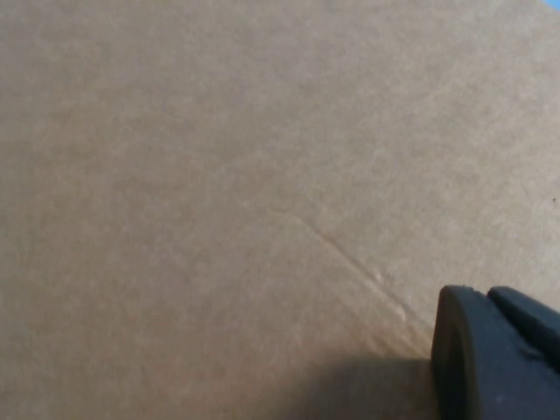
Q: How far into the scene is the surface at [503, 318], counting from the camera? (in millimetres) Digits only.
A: 101
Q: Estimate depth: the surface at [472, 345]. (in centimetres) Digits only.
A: 9.0
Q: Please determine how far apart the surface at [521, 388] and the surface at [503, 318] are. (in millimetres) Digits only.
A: 25
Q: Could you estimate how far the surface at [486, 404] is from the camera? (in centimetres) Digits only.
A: 7.3
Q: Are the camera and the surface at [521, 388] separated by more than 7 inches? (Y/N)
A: N
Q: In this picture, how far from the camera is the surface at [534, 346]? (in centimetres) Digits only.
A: 9.2
